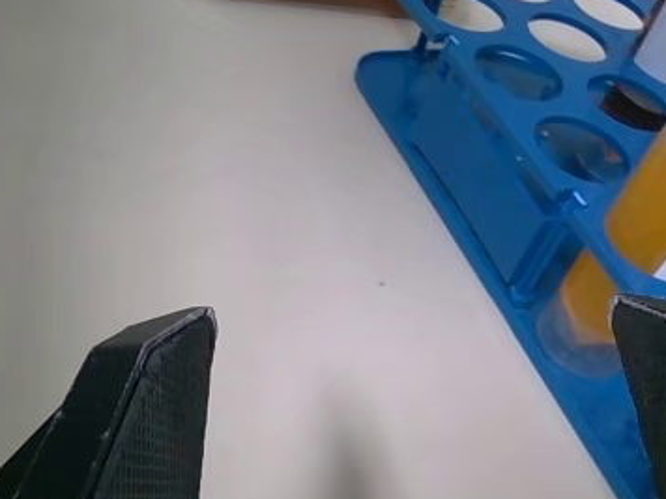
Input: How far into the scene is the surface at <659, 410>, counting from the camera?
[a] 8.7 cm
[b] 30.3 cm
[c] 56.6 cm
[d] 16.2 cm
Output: [a]
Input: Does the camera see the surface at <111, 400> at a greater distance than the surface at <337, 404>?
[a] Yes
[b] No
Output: [b]
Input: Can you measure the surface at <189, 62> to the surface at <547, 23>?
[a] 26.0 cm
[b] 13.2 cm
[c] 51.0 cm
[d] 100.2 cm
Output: [b]
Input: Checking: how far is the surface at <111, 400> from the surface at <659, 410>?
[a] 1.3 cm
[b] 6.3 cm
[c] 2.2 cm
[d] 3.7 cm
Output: [b]
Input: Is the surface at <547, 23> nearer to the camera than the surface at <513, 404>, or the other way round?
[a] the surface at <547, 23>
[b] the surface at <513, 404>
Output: [b]
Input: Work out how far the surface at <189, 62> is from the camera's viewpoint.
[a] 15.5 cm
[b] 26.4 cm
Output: [b]
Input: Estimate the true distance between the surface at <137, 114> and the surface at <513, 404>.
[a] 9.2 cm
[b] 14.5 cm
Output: [b]
